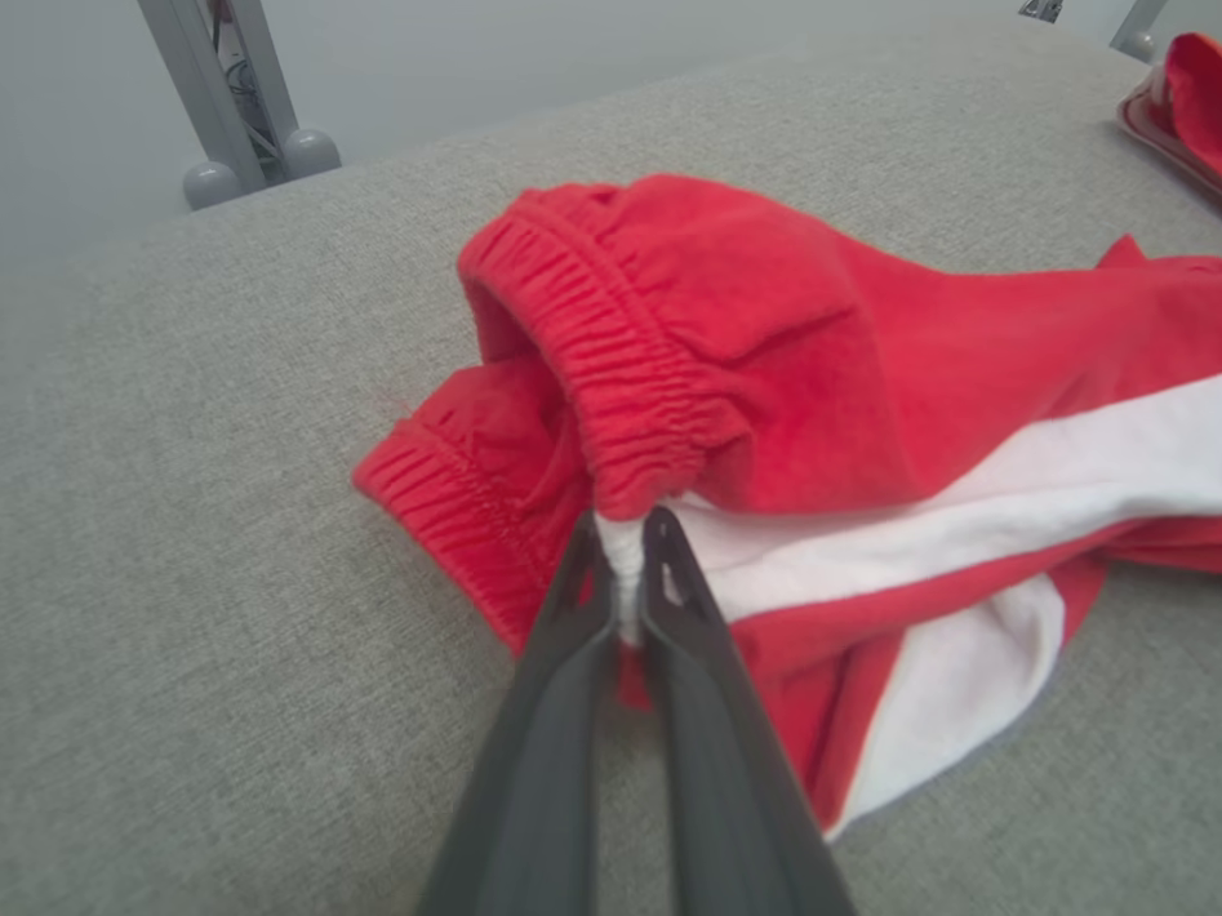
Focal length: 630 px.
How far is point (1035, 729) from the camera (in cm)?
14.0
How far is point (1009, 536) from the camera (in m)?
0.118
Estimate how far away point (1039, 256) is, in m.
0.239
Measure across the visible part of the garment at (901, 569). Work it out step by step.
Actual span ≈ 12.1 cm
Endpoints: (868, 809), (943, 274)
Span in pixels = √((943 - 868)² + (809 - 274)²) = 540 px
